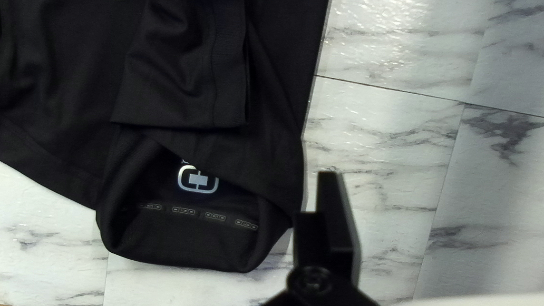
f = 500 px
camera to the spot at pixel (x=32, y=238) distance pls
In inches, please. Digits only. 18.7
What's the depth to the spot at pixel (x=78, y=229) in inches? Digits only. 18.7
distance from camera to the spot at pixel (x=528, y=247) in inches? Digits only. 19.7
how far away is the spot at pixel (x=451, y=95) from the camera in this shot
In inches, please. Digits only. 18.4
